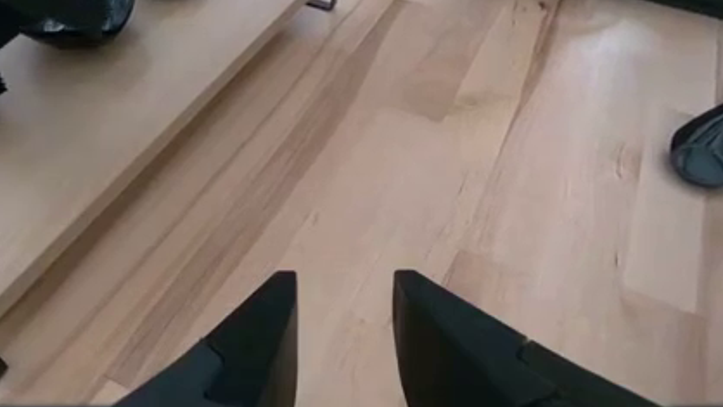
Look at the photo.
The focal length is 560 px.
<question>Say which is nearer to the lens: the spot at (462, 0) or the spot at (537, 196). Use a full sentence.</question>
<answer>Comparing how far the spot at (462, 0) and the spot at (537, 196) are from the camera, the nearer is the spot at (537, 196).</answer>
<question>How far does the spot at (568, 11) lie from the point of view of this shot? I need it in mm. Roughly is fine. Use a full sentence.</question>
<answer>The estimated depth of the spot at (568, 11) from the camera is 548 mm.</answer>
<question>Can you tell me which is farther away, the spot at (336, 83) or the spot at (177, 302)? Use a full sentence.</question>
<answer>When the spot at (336, 83) and the spot at (177, 302) are compared by camera distance, the farther is the spot at (336, 83).</answer>
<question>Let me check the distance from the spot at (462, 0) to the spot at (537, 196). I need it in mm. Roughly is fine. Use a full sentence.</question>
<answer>The vector from the spot at (462, 0) to the spot at (537, 196) has a length of 244 mm.</answer>
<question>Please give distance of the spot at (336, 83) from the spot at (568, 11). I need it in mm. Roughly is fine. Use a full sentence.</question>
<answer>distance from the spot at (336, 83) to the spot at (568, 11) is roughly 254 mm</answer>
